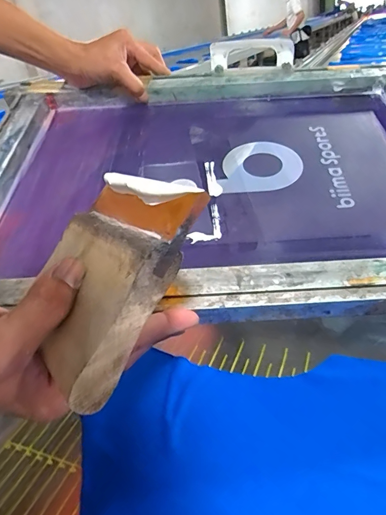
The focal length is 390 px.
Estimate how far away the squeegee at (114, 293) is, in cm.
23.4
